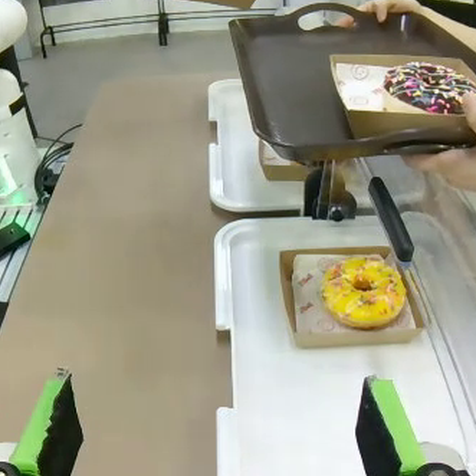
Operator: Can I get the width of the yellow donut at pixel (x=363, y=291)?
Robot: About 9.2 centimeters
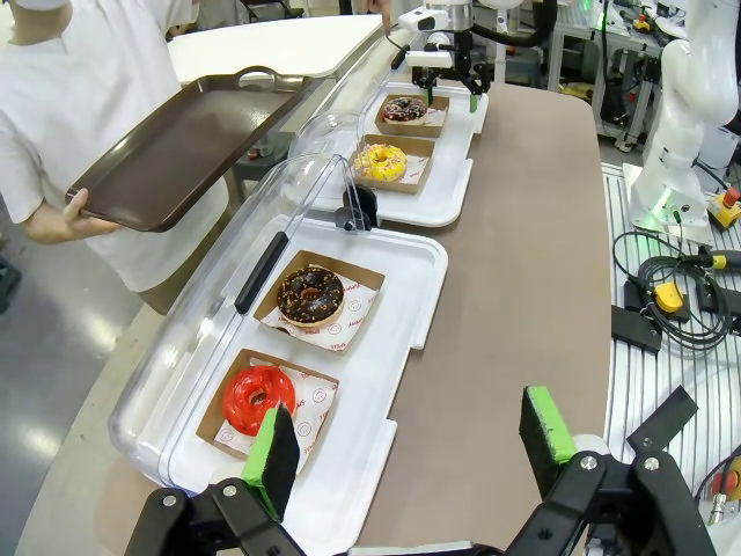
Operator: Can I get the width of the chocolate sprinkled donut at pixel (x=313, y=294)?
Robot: About 9.2 centimeters
